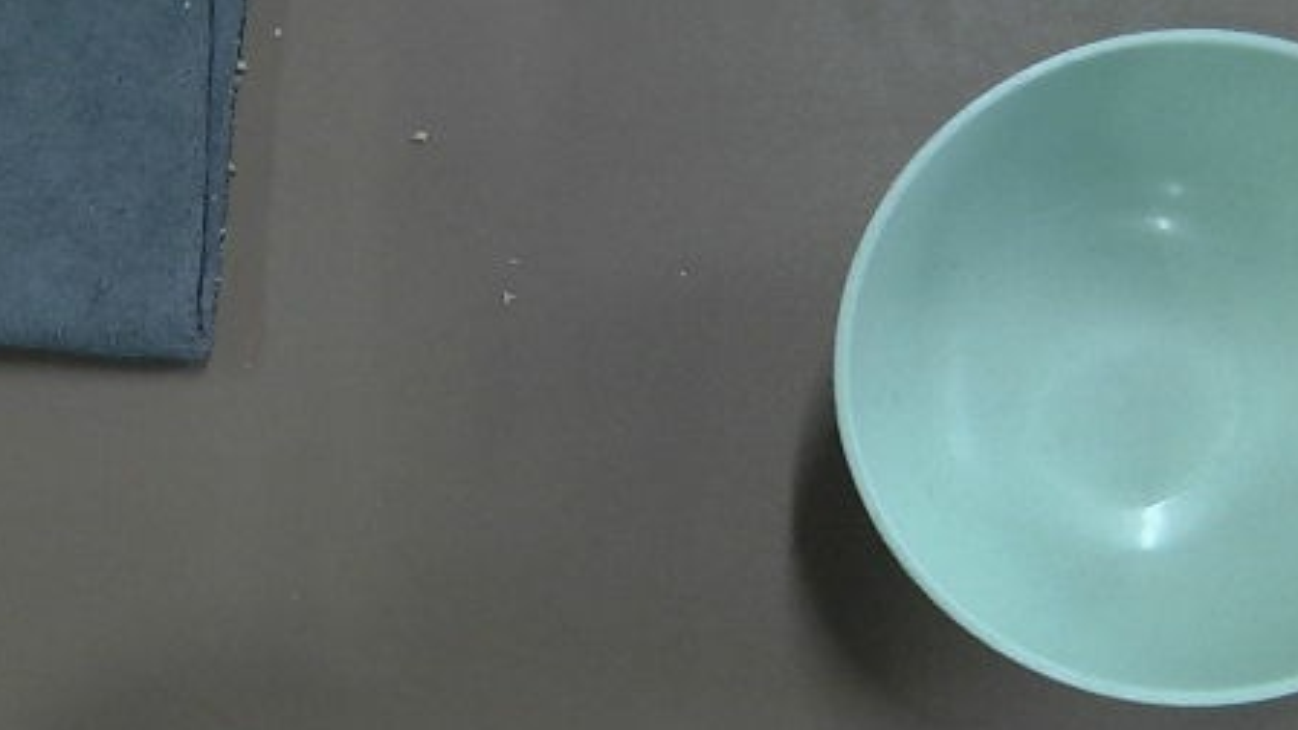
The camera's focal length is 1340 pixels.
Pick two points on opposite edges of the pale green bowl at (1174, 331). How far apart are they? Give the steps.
Physical size ≈ 13.5 cm
Edge pixels: (1173, 33), (1173, 702)
Size in the image = 702 - 33 = 669 px
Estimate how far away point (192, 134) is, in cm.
35.7
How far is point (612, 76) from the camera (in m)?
0.349
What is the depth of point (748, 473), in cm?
33.7
